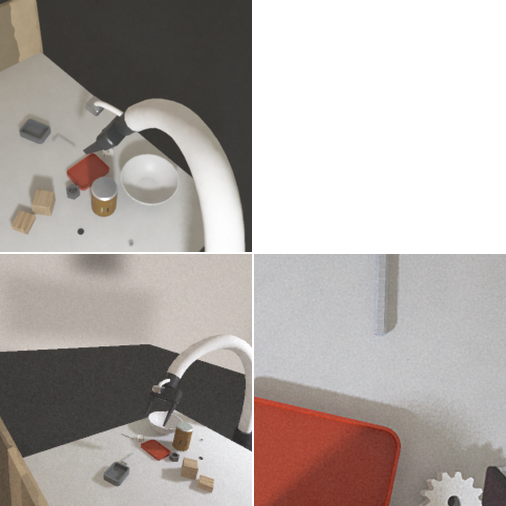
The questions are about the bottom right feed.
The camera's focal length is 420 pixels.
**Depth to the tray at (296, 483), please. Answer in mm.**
It's 252 millimeters away.

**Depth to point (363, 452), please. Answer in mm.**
It's 259 millimeters away.

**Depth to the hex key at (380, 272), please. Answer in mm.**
It's 282 millimeters away.

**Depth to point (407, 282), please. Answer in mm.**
It's 290 millimeters away.

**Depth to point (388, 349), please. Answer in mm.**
It's 278 millimeters away.

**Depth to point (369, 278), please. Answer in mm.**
It's 289 millimeters away.

